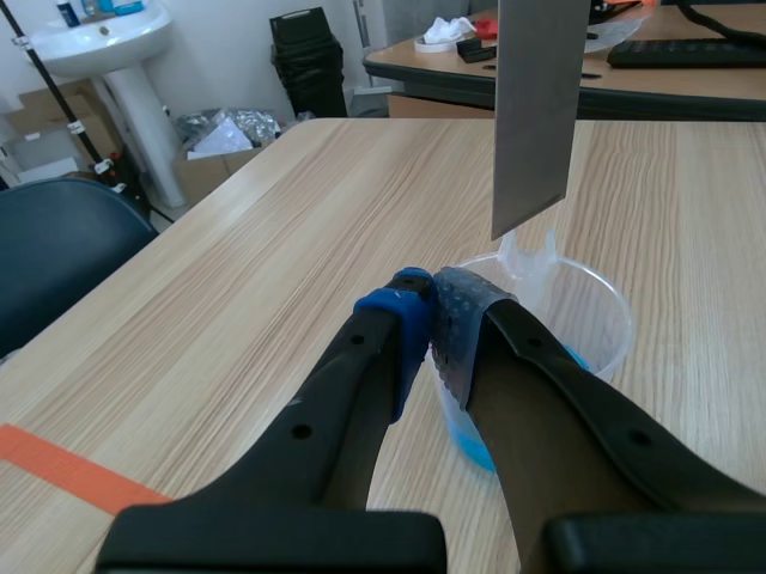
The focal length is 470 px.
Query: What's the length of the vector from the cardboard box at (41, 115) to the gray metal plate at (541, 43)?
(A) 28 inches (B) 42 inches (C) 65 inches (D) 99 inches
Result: (D) 99 inches
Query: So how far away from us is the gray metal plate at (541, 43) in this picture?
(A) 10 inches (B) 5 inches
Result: (B) 5 inches
